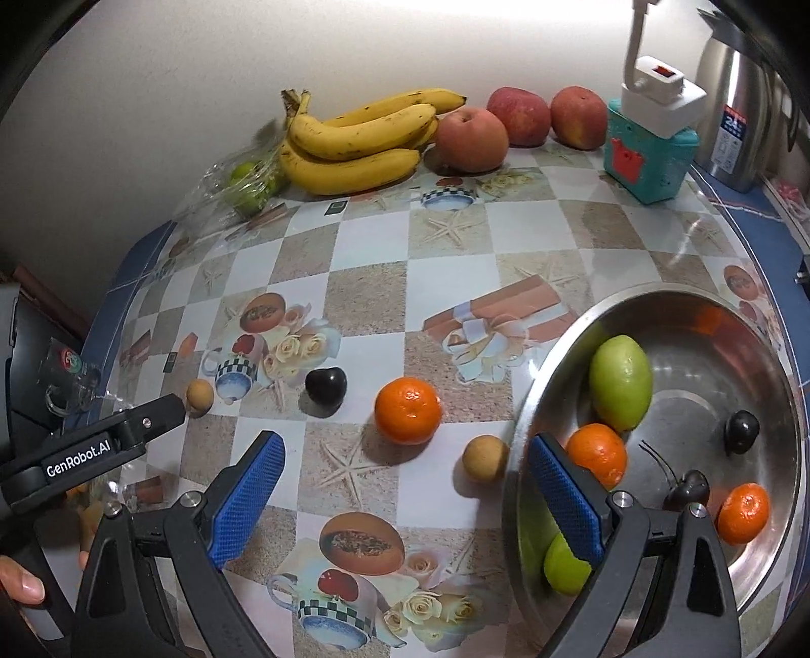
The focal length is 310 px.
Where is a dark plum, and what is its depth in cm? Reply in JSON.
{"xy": [327, 385], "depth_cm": 18.6}
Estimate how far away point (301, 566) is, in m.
0.155
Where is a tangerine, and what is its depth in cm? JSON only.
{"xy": [408, 410], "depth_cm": 15.5}
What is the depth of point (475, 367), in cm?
18.7
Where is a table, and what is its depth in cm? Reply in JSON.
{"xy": [365, 294], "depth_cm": 23.2}
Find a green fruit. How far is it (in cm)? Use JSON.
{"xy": [565, 567], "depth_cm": 10.0}
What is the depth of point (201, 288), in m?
0.303
